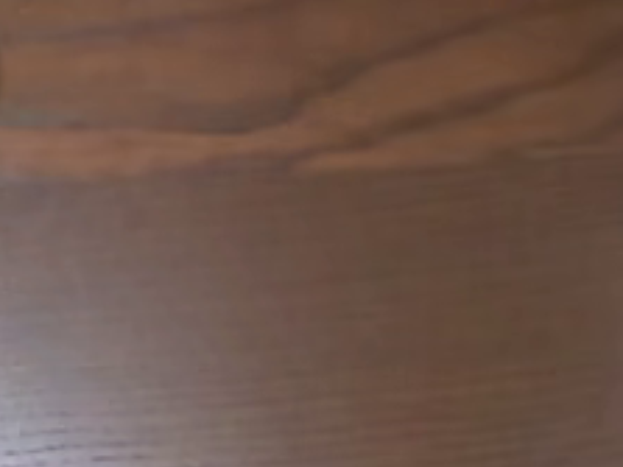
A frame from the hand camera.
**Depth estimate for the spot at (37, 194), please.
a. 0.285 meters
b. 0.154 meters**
a

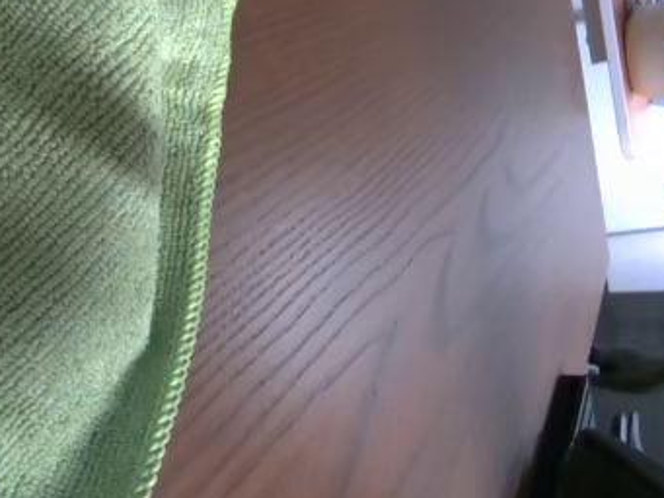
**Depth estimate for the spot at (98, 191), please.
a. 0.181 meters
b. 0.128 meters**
b

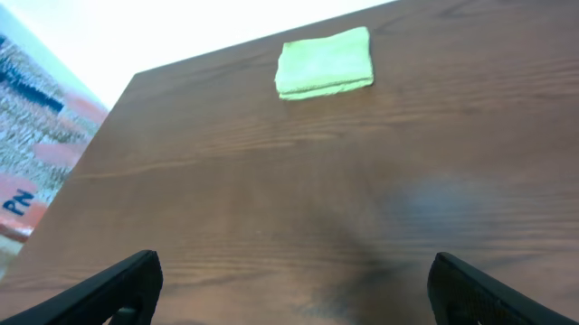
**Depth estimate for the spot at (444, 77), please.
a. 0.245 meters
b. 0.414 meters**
b

